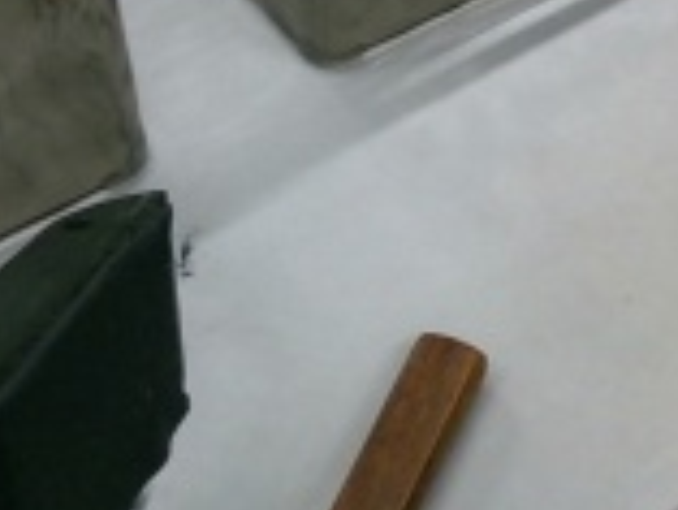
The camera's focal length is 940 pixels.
The range from the camera to the spot at (x=624, y=200) is 23.3 cm.
Measured from the camera, the spot at (x=131, y=19) is 26.8 cm away.
The range from the camera to the spot at (x=468, y=477) is 19.5 cm.
Checking the spot at (x=446, y=58) against the spot at (x=658, y=395), the one with less depth is the spot at (x=658, y=395).
From the viewpoint of this photo, the spot at (x=416, y=235) is 22.8 cm away.
In this image, the depth of the spot at (x=235, y=430) is roughly 20.1 cm.
